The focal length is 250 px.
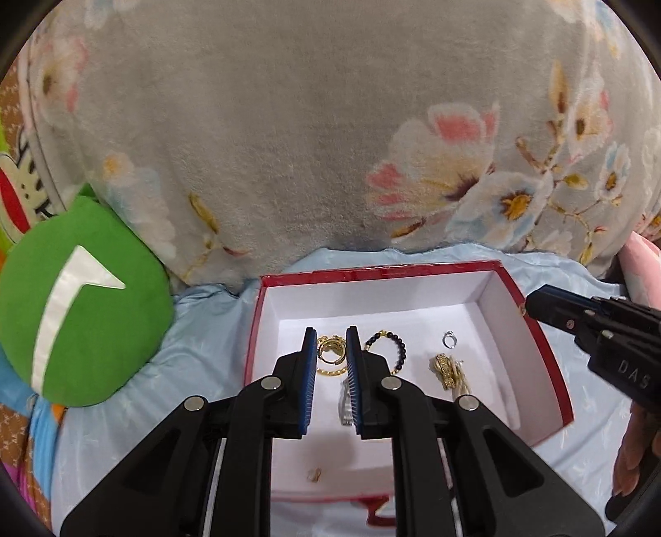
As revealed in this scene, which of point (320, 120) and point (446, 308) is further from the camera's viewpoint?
point (446, 308)

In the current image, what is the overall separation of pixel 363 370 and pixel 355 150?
0.814 feet

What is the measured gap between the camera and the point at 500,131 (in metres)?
0.238

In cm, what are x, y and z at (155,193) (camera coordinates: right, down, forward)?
(-22.9, -9.7, 26.5)

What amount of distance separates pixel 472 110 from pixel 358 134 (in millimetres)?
143

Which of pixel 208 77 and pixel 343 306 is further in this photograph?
pixel 343 306

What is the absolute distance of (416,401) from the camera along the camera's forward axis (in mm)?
67

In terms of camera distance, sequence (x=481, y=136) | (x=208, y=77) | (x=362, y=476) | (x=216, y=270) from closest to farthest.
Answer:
(x=208, y=77) < (x=362, y=476) < (x=481, y=136) < (x=216, y=270)

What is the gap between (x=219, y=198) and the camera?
11.44 inches

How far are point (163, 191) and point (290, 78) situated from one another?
0.207 metres

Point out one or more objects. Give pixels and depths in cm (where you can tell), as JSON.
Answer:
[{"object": "dark bead bracelet", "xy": [396, 347]}, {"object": "silver ring", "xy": [450, 340]}, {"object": "green round cushion", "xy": [78, 301]}, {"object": "small earring", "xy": [315, 474], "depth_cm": 20.5}, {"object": "grey floral blanket", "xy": [288, 144], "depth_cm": 25.5}, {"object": "red box", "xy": [383, 269], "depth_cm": 30.4}]

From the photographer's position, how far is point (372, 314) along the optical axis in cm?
36.1

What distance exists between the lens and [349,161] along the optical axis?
0.907 feet

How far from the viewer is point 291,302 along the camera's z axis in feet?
1.098

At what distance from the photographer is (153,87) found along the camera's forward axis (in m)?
0.168

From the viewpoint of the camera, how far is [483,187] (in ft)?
1.016

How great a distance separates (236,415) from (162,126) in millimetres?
296

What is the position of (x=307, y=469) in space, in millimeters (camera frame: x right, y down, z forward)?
(-25, 216, 209)
